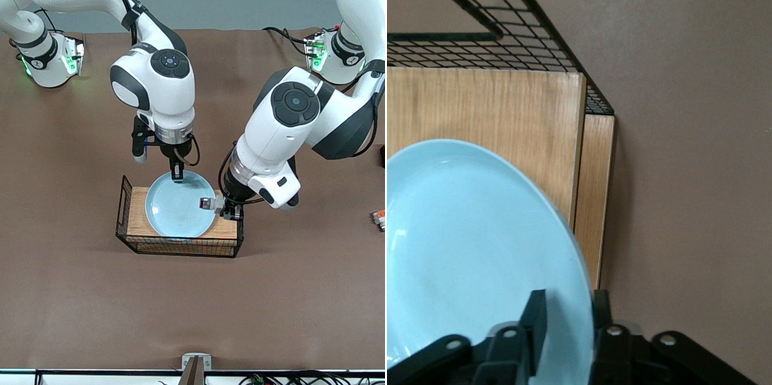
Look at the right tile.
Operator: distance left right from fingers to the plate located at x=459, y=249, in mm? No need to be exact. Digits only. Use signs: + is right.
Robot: -67
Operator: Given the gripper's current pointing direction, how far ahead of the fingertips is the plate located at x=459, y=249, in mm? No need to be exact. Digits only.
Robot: 25
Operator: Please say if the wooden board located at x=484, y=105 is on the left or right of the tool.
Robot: left
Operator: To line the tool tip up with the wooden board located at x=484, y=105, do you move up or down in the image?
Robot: up
